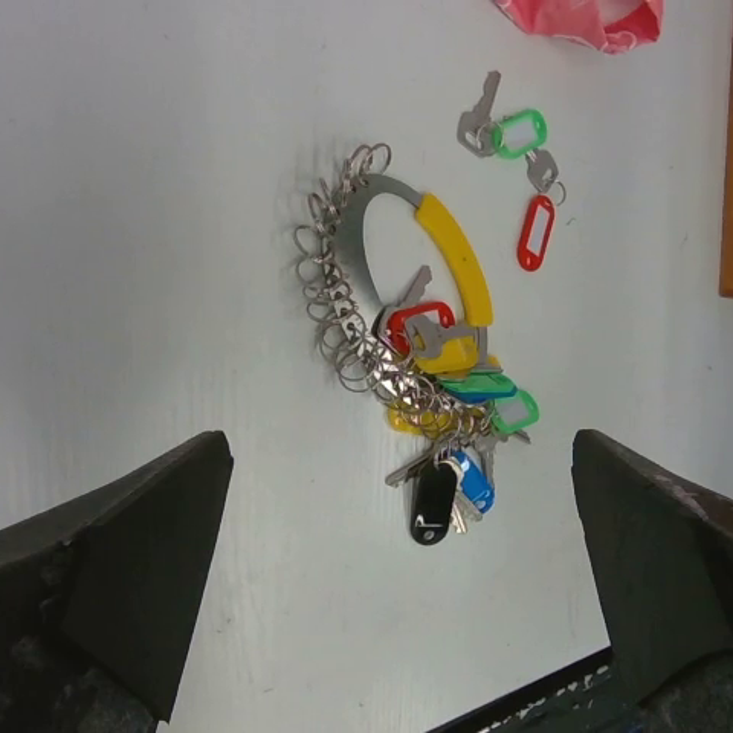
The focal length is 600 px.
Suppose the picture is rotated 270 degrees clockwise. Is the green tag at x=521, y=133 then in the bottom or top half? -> top
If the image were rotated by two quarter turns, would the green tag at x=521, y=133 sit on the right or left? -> left
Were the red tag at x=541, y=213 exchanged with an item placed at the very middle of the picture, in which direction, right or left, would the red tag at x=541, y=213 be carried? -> left
